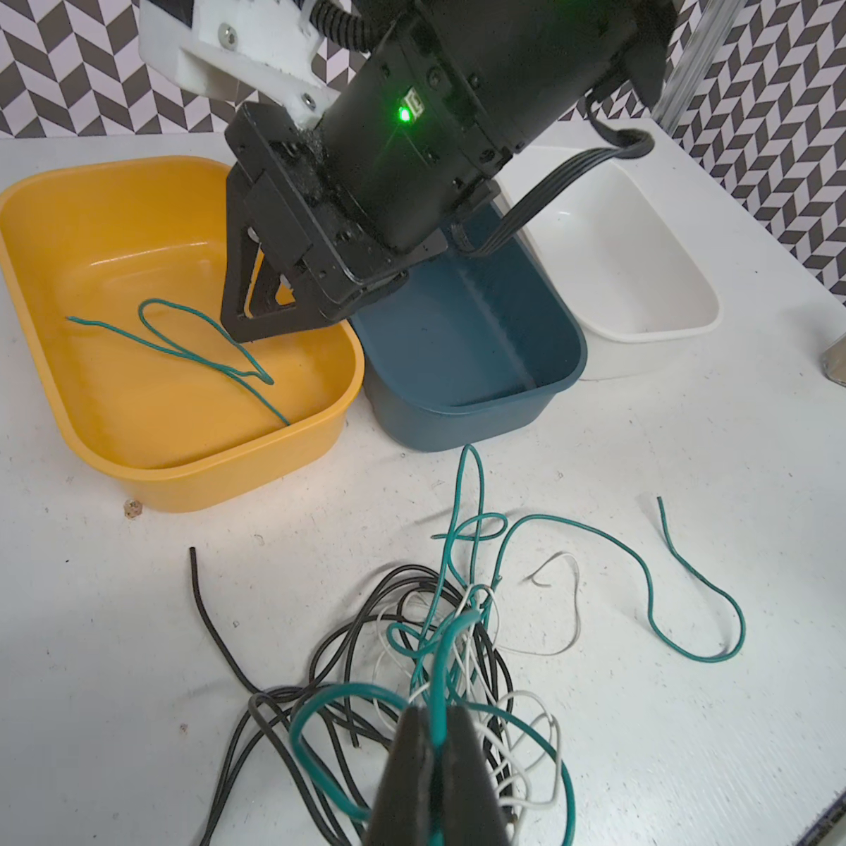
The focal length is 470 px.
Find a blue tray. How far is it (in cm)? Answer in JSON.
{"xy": [473, 342], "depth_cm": 41.9}
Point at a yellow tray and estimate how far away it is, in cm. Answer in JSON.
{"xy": [106, 236], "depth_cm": 36.8}
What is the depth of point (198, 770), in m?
0.232
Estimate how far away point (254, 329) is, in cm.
21.8
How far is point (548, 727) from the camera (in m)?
0.281
